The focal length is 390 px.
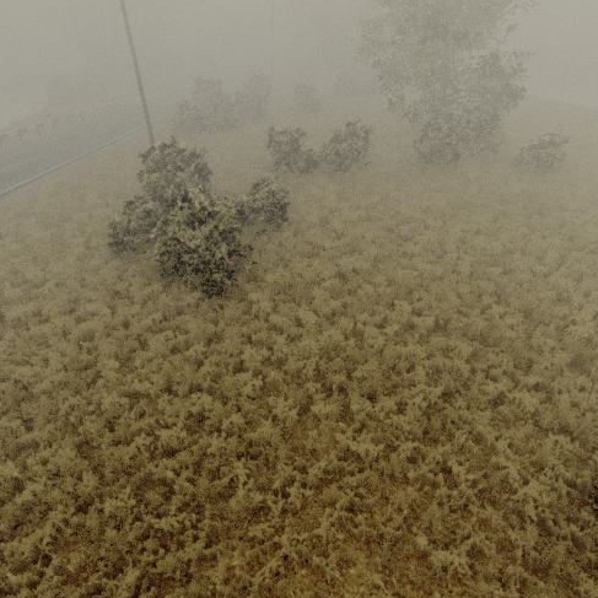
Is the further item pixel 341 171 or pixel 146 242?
pixel 341 171

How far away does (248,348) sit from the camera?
34.6 ft

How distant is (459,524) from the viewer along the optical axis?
22.9 ft

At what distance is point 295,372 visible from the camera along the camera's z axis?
1025cm

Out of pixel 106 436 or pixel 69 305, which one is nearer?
pixel 106 436

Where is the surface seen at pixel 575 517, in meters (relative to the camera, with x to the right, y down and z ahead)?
(4.98, 3.91, 6.94)

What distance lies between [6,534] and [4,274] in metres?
9.91

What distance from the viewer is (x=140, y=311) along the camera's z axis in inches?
484

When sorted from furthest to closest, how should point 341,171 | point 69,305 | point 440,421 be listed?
point 341,171
point 69,305
point 440,421

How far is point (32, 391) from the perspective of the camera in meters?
10.6

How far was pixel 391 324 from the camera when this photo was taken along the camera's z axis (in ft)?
37.2

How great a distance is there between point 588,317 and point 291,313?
28.1 ft

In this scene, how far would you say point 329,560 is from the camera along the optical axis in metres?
6.71

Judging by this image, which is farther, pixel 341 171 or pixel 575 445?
pixel 341 171

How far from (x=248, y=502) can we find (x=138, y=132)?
3440 cm

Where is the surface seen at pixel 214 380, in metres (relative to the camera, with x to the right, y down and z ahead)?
(-2.08, 2.00, 10.31)

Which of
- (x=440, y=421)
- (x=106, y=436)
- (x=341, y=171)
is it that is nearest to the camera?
(x=440, y=421)

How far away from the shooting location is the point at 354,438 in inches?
343

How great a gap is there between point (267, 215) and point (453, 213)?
8.55m

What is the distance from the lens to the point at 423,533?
7117mm

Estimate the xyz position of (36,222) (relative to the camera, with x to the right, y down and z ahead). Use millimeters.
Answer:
(-12106, -3620, 19211)
